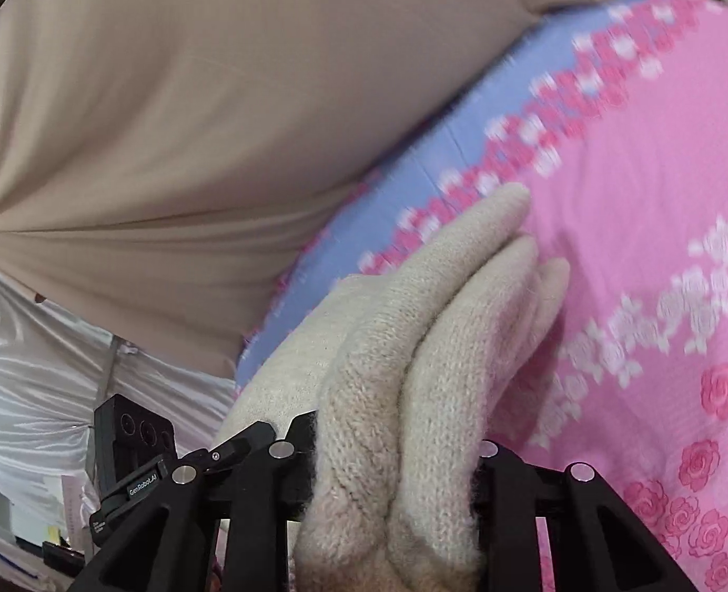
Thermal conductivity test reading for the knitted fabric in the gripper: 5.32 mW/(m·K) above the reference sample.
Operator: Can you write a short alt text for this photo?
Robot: A black gripper holds a bunched-up piece of cream knitted fabric above a floral cloth.
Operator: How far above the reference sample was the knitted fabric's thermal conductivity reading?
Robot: It was 5.32 mW/(m·K) above the reference sample.
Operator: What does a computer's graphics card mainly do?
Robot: It processes and renders the images that are shown on the display.
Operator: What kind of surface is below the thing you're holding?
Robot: It is a surface covered with a pink and blue cloth printed with flowers.
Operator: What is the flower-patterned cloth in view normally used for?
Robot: Covering a bed
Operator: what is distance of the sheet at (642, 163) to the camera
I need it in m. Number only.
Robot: 0.190
